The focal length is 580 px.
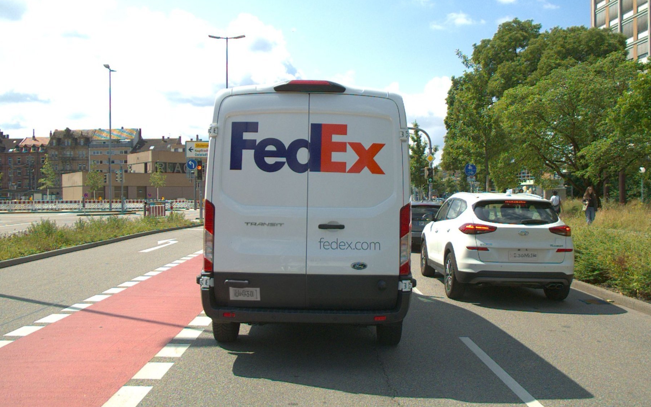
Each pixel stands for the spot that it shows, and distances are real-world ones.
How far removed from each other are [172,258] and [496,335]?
30.9 feet

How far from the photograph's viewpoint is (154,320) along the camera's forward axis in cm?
719

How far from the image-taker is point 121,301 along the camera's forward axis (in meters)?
8.49

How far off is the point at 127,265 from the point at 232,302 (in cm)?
829

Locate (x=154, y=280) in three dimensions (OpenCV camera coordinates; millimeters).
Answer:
(-3120, 1337, 10600)

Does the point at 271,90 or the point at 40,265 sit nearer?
the point at 271,90

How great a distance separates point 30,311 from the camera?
7716mm

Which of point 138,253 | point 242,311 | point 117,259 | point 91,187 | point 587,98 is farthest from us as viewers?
point 91,187

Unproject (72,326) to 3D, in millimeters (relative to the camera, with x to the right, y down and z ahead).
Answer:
(-2977, 1382, 6839)

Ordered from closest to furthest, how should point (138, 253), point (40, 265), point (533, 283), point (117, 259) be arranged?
point (533, 283), point (40, 265), point (117, 259), point (138, 253)

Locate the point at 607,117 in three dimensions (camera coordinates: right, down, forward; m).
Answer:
(8.68, -2.51, 17.84)

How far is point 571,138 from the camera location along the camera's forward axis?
104 ft

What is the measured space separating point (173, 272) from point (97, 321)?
15.2ft

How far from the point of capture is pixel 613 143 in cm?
2831

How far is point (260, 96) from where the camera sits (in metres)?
5.33

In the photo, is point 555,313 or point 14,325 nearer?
point 14,325

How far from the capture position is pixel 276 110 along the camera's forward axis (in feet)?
17.4

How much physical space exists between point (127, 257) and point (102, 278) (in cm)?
367

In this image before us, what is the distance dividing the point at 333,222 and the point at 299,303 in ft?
2.46

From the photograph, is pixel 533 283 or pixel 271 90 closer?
pixel 271 90

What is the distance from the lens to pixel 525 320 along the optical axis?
7.59 m

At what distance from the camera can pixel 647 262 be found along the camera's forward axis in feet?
29.5

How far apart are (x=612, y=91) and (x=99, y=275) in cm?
2631
